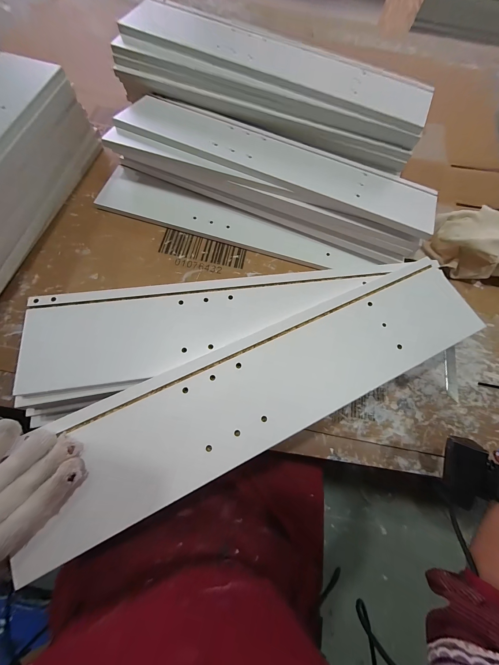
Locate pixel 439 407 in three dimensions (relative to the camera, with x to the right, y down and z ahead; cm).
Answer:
(29.2, 11.6, 38.2)

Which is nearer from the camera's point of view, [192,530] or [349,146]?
[192,530]

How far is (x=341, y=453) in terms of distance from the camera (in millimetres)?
356

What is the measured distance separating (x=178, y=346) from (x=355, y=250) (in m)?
0.328

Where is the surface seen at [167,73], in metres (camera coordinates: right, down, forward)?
(-0.149, -0.471, 0.452)

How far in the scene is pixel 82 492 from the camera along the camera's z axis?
0.232 m

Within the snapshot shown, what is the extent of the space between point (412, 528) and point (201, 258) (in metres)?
1.240

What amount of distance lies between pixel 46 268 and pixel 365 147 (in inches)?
23.31

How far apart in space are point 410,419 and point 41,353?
0.501 m

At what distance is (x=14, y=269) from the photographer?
397mm

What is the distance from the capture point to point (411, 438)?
365 millimetres

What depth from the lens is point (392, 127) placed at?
1.368 feet

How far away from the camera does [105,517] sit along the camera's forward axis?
8.90 inches

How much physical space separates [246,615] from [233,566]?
0.203 ft

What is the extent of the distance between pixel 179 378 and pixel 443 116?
841 millimetres

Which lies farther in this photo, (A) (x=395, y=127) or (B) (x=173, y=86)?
(B) (x=173, y=86)

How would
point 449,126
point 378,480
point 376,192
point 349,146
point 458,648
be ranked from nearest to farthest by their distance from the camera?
point 458,648
point 376,192
point 349,146
point 449,126
point 378,480

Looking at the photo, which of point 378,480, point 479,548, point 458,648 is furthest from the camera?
point 378,480

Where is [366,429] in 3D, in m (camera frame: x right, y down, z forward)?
(0.170, 0.143, 0.363)

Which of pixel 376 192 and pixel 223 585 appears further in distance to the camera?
pixel 376 192

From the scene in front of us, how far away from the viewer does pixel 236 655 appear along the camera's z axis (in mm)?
155

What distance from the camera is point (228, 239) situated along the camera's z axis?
45.9cm

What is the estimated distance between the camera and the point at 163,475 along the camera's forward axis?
243mm
